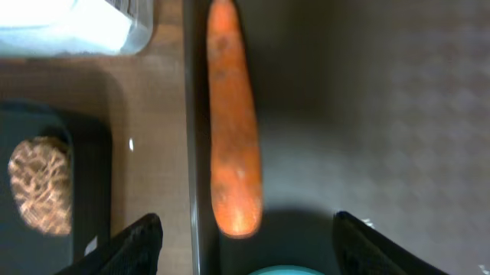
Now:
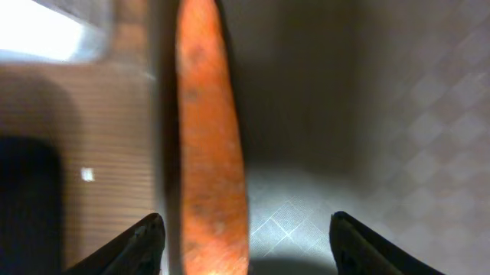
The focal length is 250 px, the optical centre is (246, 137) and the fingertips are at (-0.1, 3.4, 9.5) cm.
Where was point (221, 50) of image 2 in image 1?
[240, 41]
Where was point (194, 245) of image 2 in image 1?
[221, 188]
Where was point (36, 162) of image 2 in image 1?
[92, 134]
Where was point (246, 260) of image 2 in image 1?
[261, 201]
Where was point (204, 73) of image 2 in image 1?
[228, 59]
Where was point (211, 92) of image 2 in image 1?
[233, 73]
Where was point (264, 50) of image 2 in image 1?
[272, 41]
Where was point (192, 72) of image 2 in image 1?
[219, 58]
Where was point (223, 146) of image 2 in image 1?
[243, 112]
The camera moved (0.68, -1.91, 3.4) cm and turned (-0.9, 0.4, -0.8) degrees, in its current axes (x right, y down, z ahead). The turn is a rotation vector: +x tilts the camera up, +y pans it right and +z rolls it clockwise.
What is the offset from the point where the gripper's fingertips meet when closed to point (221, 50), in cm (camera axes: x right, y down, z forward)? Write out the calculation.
Match in image 1: (240, 41)
Lens distortion: small
Without the rotation = (240, 41) rotated by (0.9, -0.4, 0.8) degrees = (240, 36)
Disparity in x = 240 - 221 = 19 px
Pixels from centre = 240 - 246 = -6 px
Depth = (focal length · move right - pixels from centre · move ahead) / disparity = (250 · 0.68 - (-6) · 3.4) / 19 = (170 - (-20.4)) / 19 = 190.4 / 19 = 10.0 cm
Right of the camera = (x - centre x) · depth / focal length = (221 - 246) · 10.0 / 250 = -1.0 cm
Down from the camera = (y - centre y) · depth / focal length = (50 - 137) · 10.0 / 250 = -3.5 cm
Offset = (right, down, depth) - fingertips = (-1.0, -3.5, 10.0) - (-0.1, 3.4, 9.5) = (-0.9, -6.9, 0.5) cm
Between the fingers? no
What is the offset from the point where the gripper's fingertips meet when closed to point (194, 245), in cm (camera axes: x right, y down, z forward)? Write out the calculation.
Match in image 1: (221, 188)
Lens distortion: small
Without the rotation = (221, 188) rotated by (0.9, -0.4, 0.8) degrees = (219, 184)
Disparity in y = 184 - 245 = -61 px
Pixels from centre = 184 - 137 = 47 px
Depth = (focal length · move down - pixels from centre · move ahead) / disparity = (250 · (-1.91) - 47 · 3.4) / (-61) = (-477.5 - 159.8) / (-61) = -637.3 / (-61) = 10.4 cm
Right of the camera = (x - centre x) · depth / focal length = (194 - 246) · 10.4 / 250 = -2.2 cm
Down from the camera = (y - centre y) · depth / focal length = (245 - 137) · 10.4 / 250 = 4.5 cm
Offset = (right, down, depth) - fingertips = (-2.2, 4.5, 10.4) - (-0.1, 3.4, 9.5) = (-2.1, 1.1, 0.9) cm
Between the fingers? maybe
